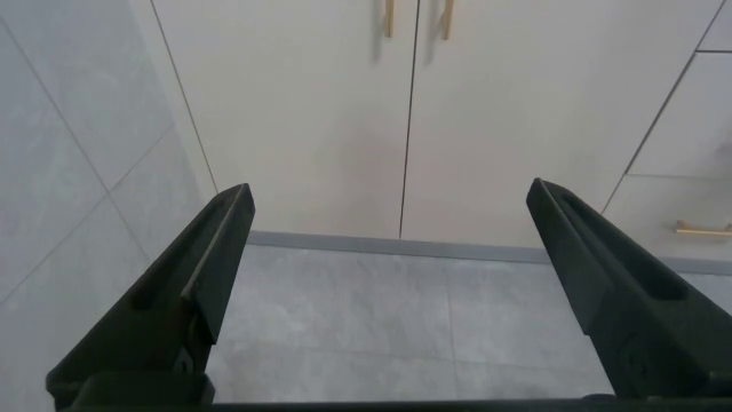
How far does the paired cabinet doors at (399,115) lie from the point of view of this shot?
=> 66.2 centimeters
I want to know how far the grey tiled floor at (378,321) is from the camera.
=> 86.5 centimeters
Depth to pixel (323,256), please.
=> 102.3 centimeters
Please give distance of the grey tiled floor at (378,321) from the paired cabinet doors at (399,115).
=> 47.6 centimeters
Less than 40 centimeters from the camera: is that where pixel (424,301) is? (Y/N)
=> N
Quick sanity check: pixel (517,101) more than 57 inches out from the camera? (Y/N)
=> N
